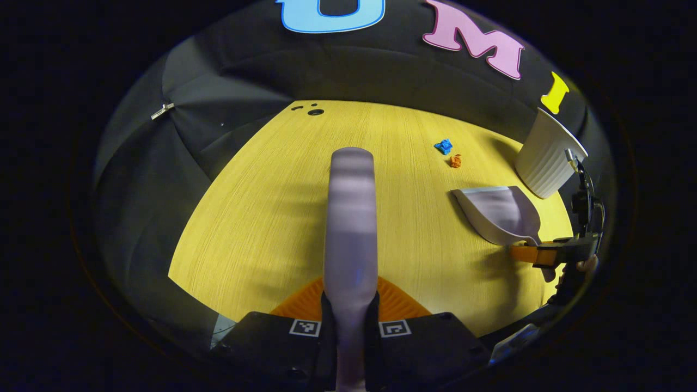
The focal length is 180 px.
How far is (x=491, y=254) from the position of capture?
0.681 ft

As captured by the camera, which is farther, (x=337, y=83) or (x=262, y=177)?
(x=337, y=83)

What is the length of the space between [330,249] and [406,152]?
1.080ft

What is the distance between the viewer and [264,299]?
174mm

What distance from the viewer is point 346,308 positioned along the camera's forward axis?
88mm

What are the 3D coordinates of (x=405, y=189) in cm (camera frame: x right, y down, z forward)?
(10.3, -1.9, 29.6)

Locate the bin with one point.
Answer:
(547, 160)

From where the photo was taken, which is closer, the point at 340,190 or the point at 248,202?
the point at 340,190

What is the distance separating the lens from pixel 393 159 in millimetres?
346

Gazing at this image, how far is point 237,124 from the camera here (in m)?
0.488

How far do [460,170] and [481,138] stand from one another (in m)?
0.289

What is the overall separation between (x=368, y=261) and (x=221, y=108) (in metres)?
0.665

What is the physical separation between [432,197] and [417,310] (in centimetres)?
24.7

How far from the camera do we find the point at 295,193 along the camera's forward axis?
287 mm

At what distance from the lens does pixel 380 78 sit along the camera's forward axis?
0.419m

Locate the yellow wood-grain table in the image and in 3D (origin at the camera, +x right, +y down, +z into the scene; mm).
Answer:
[261, 218], at (-139, 35, 255)

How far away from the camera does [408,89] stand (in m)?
0.440

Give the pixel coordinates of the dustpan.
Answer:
(498,215)

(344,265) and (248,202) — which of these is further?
(248,202)

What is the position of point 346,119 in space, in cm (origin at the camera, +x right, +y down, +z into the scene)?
(-0.4, -26.1, 45.5)
